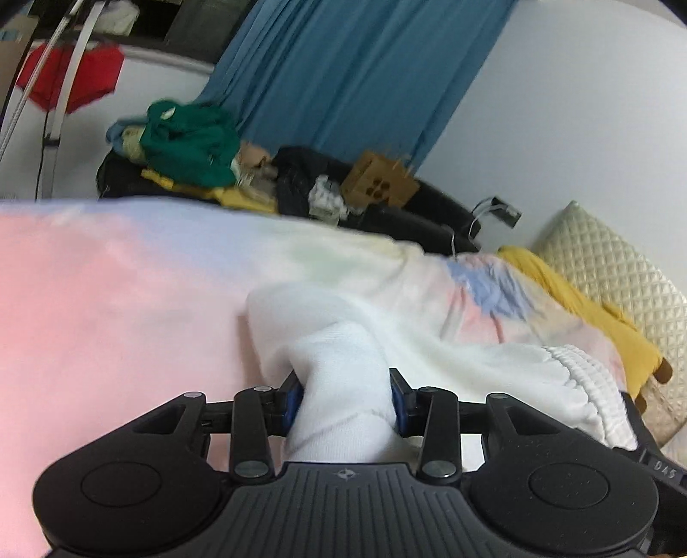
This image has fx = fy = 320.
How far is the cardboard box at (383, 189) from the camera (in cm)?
175.8
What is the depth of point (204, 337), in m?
0.265
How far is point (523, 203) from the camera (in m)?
1.441
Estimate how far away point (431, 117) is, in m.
1.736
